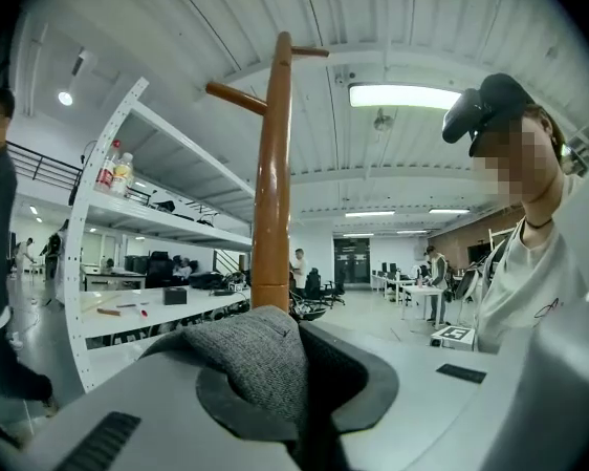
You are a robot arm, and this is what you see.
The nearer to the camera, of pixel 329,193 and pixel 328,166, is pixel 328,166.
From the lens, pixel 152,276 is about two hundred forty-two centimetres away.
Comparing pixel 303,138 and pixel 352,165, the more distant object is pixel 352,165.
The distance from the camera to pixel 209,111 is one hundred forty-three centimetres.
Looking through the camera, pixel 265,207 is about thirteen centimetres away.
